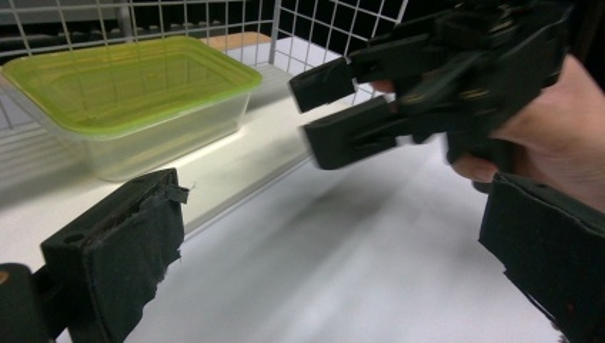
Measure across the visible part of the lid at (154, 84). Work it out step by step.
Actual size ≈ 15.2 cm
Edges: (33, 101), (256, 71)
Size in the image = √((256 - 33)² + (101 - 71)²) = 225 px
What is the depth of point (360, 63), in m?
0.192
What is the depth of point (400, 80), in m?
0.191
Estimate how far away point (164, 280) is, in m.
0.177
